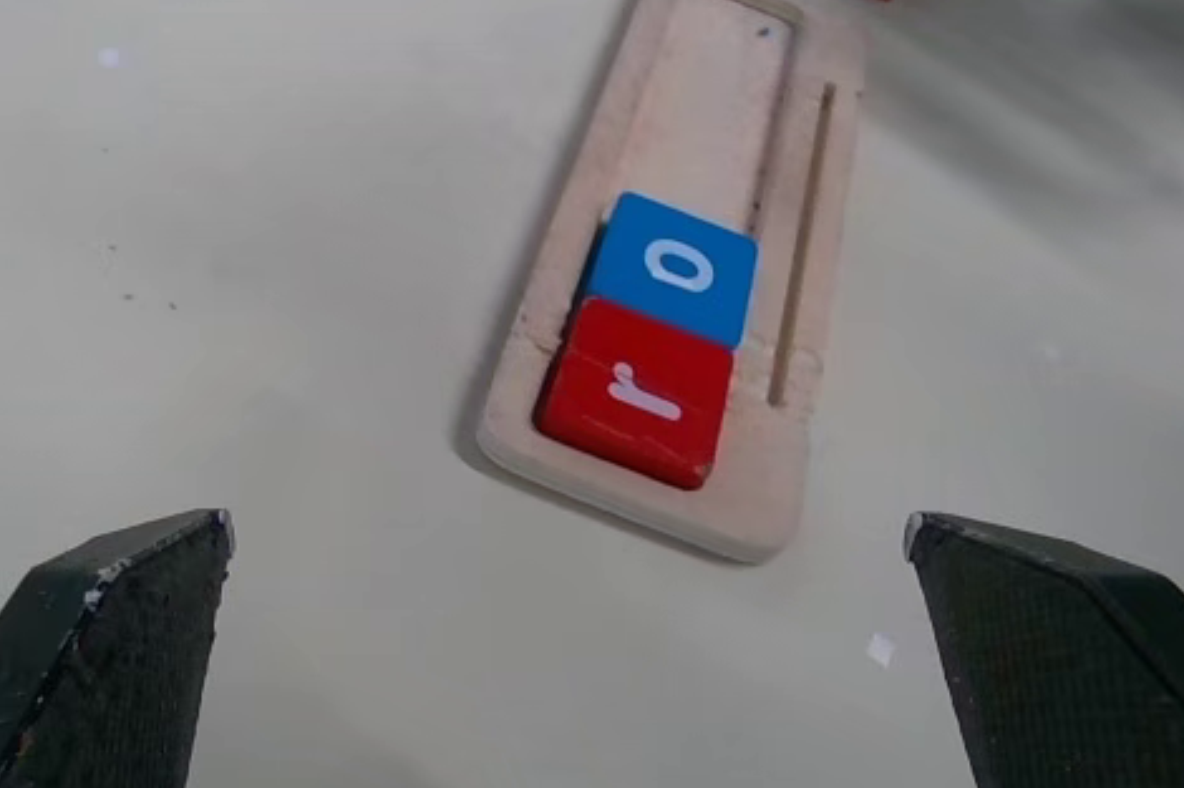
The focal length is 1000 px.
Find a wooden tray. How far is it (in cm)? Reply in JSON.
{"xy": [724, 119], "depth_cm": 22.7}
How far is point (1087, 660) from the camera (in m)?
0.07
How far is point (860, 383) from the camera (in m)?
0.20
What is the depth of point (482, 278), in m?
0.19
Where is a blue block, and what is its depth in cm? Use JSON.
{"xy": [673, 268], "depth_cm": 19.6}
